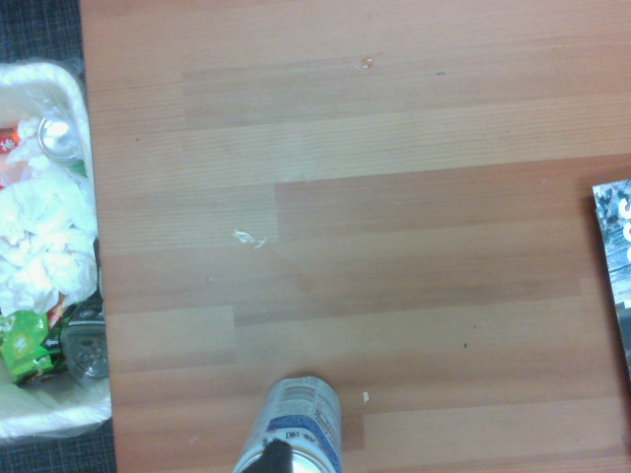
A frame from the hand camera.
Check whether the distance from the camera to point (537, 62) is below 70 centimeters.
Yes.
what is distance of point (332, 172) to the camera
Roughly 46 centimeters.
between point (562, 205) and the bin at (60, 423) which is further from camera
The bin at (60, 423).
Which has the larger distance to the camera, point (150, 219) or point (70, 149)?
Point (70, 149).
